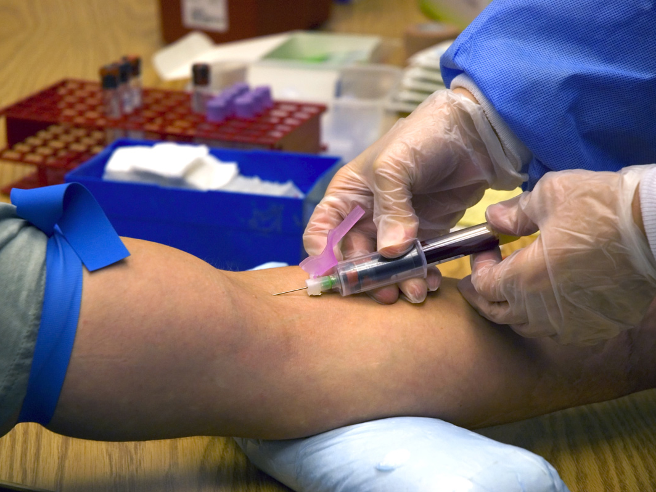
Out of the latex glove near x=415, y=184 and the blue plastic bin, closest to the camera is the latex glove.
Out of the syringe and the surface at x=150, y=131, closest to the camera is the syringe.
The camera is separated from the syringe barrel near x=379, y=270 by 0.55 m.
